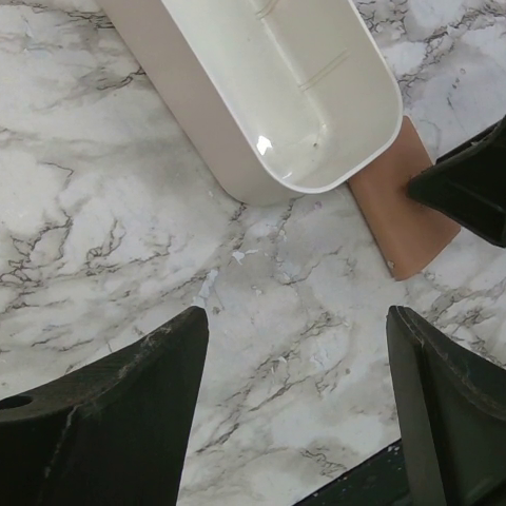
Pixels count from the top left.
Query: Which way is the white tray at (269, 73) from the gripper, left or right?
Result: Left.
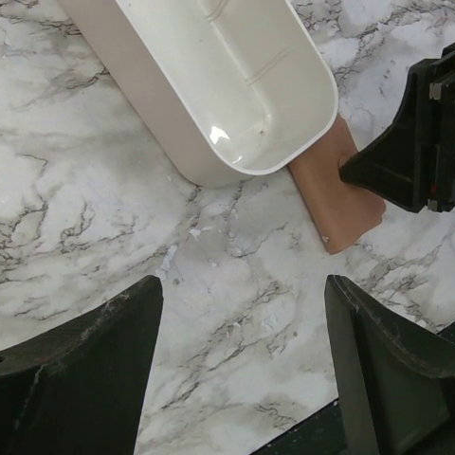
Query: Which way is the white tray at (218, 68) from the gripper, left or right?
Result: Left.
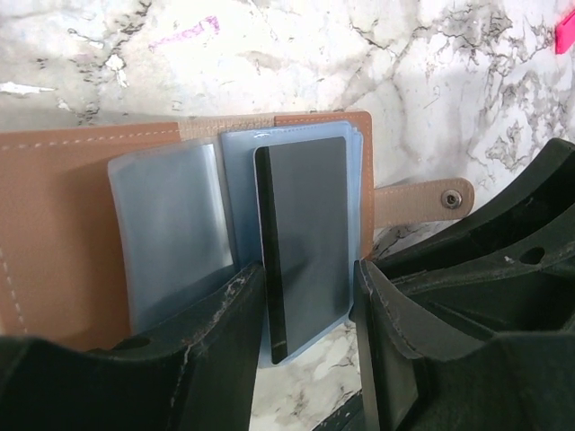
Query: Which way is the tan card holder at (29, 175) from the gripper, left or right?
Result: Left.
